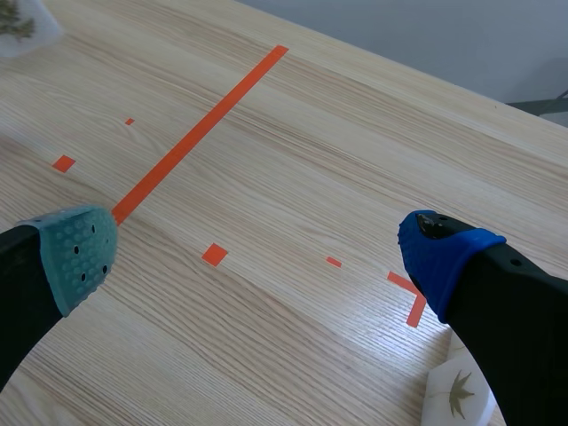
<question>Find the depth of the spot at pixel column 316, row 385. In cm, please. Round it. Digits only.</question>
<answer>30</answer>
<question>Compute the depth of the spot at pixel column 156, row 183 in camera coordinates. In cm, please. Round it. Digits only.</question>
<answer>39</answer>
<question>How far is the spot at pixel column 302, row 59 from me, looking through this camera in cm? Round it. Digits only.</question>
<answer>51</answer>
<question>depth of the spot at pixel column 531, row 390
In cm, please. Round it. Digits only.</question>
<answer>7</answer>
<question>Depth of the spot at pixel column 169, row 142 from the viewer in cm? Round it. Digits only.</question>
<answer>42</answer>
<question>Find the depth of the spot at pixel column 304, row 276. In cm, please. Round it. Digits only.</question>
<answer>34</answer>
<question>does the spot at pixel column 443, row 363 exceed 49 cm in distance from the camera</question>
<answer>no</answer>
